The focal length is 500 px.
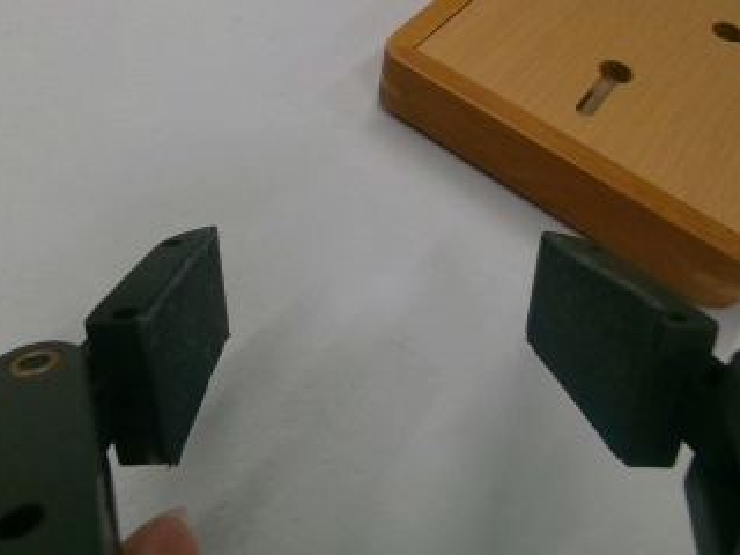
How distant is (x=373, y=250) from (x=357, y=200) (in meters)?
0.02

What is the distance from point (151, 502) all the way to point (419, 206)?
0.10 m

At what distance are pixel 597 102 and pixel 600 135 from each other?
13 millimetres

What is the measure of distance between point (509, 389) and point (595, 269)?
46 millimetres

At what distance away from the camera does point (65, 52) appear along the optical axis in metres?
0.17

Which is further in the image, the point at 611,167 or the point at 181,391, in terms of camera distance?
the point at 611,167

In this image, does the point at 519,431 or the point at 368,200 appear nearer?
the point at 519,431

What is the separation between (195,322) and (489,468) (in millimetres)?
74

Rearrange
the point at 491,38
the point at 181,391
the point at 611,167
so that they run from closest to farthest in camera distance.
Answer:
the point at 181,391 < the point at 611,167 < the point at 491,38

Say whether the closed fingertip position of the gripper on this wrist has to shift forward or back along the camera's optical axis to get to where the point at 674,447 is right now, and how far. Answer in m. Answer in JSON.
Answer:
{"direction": "back", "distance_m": 0.028}

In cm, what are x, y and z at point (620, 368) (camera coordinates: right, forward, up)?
(4.0, 8.2, -1.5)

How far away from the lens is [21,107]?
0.15 meters

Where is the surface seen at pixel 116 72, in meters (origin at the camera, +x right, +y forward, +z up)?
(-0.085, 0.163, 0.069)

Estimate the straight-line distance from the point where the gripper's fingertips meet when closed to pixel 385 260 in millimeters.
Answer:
31

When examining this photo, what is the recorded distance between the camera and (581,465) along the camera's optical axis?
0.12 m

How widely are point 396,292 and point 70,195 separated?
3.81 inches

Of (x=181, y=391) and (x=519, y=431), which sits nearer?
(x=181, y=391)

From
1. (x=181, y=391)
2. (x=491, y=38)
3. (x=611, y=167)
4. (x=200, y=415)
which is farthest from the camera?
(x=491, y=38)

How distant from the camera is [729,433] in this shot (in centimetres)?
6.5

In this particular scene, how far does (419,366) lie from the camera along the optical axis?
12.5 centimetres

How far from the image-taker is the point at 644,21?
6.47 inches

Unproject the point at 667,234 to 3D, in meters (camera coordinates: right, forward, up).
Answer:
(0.075, 0.131, 0.011)

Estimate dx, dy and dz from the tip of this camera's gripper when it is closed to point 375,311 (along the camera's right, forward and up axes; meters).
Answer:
(0.002, 0.023, -0.013)

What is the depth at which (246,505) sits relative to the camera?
106 mm

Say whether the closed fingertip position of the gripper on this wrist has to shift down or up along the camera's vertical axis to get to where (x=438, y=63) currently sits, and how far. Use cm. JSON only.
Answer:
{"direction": "up", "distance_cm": 5.8}

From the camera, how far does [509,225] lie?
14.8 cm

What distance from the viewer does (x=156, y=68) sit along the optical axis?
166mm
